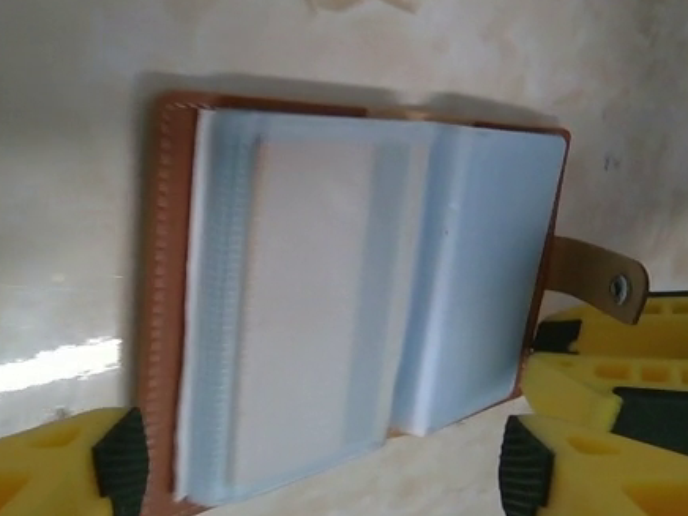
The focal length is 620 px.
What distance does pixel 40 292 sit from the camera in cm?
12.2

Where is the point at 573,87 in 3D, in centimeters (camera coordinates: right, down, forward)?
(8.5, -6.3, 22.8)

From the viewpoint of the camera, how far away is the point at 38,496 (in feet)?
0.218

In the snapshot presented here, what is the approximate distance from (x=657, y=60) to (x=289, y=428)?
22.3 centimetres

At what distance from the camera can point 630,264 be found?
0.207m

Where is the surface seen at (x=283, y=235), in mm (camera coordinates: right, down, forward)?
(-14, -5, 144)

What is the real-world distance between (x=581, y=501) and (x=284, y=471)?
0.353ft

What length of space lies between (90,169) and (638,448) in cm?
10.5

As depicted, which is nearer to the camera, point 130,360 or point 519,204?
point 130,360

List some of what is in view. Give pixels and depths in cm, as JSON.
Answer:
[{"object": "pale panel", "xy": [306, 305], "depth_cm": 15.4}]

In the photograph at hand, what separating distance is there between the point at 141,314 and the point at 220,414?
3.1 centimetres

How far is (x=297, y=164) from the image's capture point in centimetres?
14.2

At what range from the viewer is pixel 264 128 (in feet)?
0.441

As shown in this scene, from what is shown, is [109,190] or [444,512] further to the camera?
[444,512]

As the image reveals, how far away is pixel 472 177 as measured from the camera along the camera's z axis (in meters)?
0.183

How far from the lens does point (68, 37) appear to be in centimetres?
11.1

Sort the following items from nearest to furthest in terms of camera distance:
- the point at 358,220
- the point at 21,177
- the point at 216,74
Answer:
the point at 21,177 → the point at 216,74 → the point at 358,220

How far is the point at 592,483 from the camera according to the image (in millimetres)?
72
